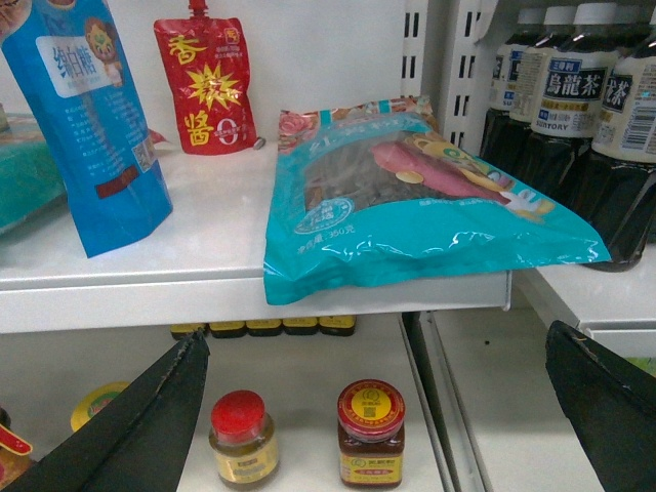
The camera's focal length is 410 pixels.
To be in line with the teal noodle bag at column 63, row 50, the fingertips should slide 17.5 centimeters left.
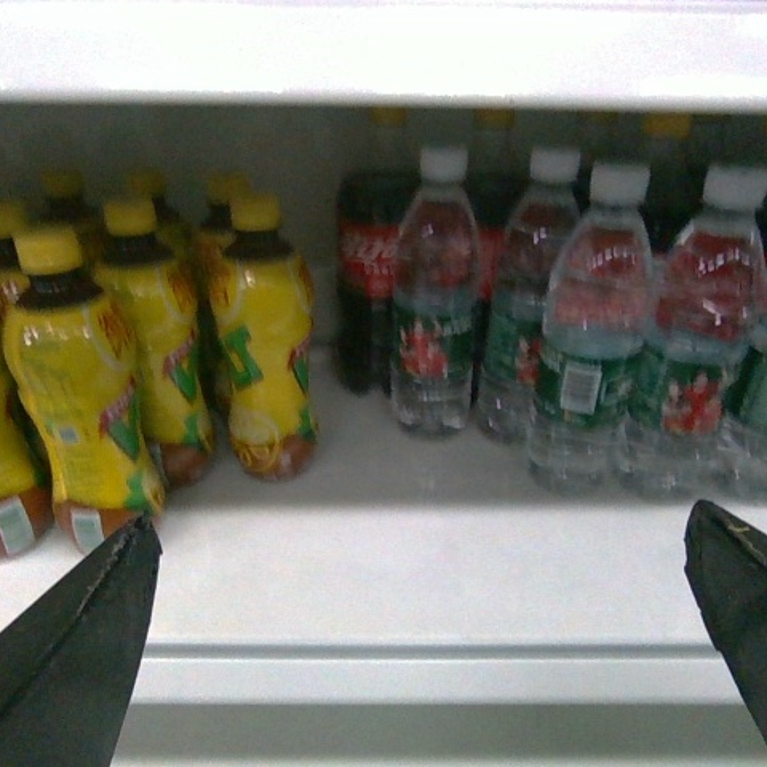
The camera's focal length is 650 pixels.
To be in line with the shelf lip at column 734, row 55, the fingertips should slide 10.9 centimeters right.
